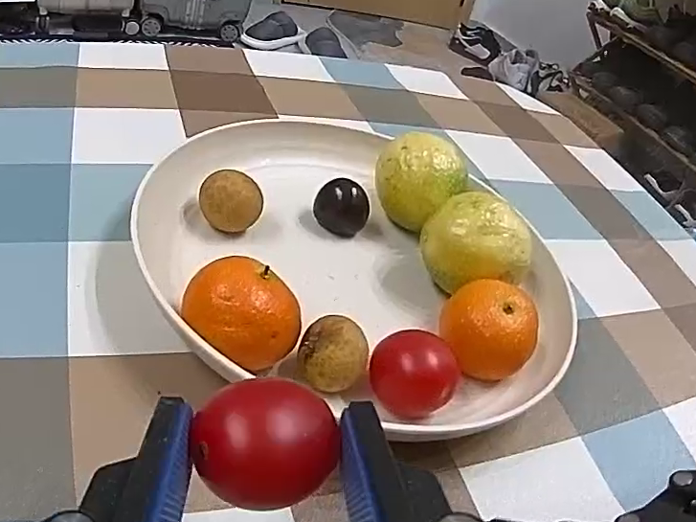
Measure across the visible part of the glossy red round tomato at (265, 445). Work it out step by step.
Real size: about 2.8 cm
Opposite edges: (254, 378), (277, 509)
Size in pixels = sqrt((277 - 254)^2 + (509 - 378)^2) = 133 px
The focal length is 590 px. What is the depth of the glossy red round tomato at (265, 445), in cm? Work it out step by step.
Depth = focal length * real size / size in pixels = 590 * 2.8 / 133 = 12.4 cm
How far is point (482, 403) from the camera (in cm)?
22.6
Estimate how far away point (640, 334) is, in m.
0.296
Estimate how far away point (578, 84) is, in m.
1.713
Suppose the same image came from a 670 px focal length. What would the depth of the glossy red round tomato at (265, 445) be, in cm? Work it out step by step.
Depth = focal length * real size / size in pixels = 670 * 2.8 / 133 = 14.1 cm
